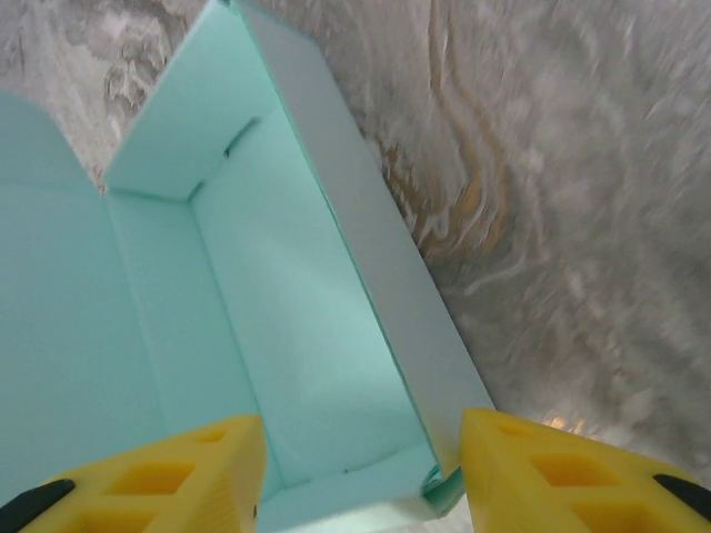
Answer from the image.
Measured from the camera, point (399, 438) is 13 cm away.
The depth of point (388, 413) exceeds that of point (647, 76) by 4 cm.
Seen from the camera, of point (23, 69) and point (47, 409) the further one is point (23, 69).
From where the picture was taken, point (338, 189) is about 11 cm away.
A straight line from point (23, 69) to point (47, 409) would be 40 cm long.
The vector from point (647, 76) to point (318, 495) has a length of 14 cm.
